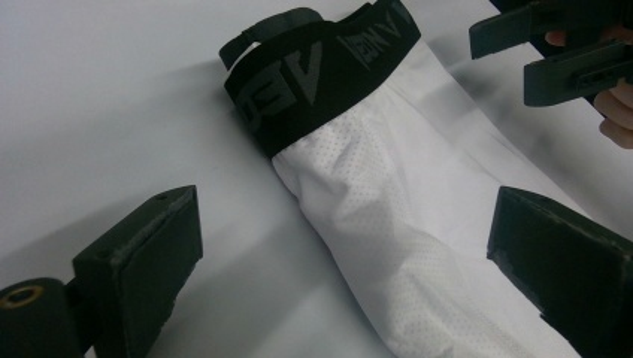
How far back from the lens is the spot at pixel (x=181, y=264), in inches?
About 3.1 inches
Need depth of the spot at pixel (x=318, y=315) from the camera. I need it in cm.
About 11.8 centimetres
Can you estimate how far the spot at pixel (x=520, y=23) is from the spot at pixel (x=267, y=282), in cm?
About 24.1 centimetres
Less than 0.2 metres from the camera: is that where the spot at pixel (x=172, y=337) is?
Yep
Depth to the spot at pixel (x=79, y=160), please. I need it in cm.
About 11.1 centimetres
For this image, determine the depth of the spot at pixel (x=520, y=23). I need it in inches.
About 8.8 inches
